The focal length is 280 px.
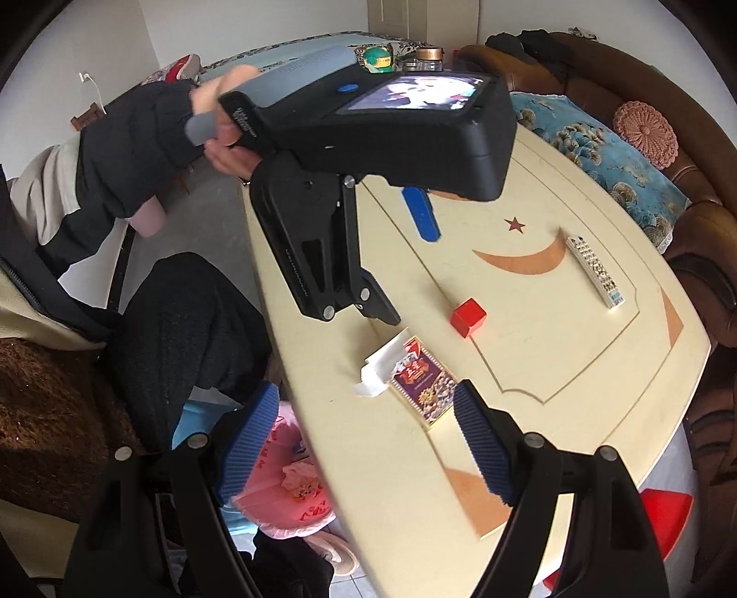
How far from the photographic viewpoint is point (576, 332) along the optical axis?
12.20 inches

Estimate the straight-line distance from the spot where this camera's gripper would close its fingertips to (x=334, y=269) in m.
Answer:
0.063

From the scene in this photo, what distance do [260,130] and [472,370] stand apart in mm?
304

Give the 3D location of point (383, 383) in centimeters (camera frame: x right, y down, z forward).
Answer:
(2.0, 7.9, 30.1)

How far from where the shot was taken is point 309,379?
1.029ft

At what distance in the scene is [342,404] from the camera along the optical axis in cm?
29.8

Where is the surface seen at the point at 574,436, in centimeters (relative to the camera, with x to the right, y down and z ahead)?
(25.3, 15.2, 24.7)

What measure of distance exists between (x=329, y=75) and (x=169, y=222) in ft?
5.492

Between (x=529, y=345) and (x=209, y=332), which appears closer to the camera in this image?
(x=529, y=345)

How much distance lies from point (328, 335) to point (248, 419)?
24.8 centimetres

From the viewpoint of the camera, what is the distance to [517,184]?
459mm

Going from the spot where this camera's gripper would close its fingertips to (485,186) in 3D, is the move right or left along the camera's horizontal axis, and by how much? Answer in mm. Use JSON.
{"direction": "right", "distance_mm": 35}

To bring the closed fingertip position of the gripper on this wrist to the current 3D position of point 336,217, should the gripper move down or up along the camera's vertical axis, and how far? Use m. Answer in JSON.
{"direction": "up", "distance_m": 0.084}

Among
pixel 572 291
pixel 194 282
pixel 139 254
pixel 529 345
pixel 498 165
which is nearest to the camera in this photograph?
pixel 498 165

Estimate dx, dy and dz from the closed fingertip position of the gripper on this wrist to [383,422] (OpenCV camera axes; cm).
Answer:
(1.9, 8.2, 15.6)

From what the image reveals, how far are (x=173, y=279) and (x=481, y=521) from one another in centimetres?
54.9

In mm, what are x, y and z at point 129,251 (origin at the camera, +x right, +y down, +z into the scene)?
(-1404, -353, 1229)

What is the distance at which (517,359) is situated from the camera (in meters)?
0.304

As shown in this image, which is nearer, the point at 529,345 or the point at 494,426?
the point at 494,426

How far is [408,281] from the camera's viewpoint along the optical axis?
0.367 metres

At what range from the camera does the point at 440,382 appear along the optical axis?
0.917 feet

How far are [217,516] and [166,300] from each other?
17.39 inches

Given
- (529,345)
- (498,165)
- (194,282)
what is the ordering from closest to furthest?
1. (498,165)
2. (529,345)
3. (194,282)

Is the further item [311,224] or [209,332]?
[209,332]

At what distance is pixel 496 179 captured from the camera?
0.237 ft

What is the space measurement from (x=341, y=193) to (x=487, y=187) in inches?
3.03

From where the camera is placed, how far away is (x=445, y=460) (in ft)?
0.849
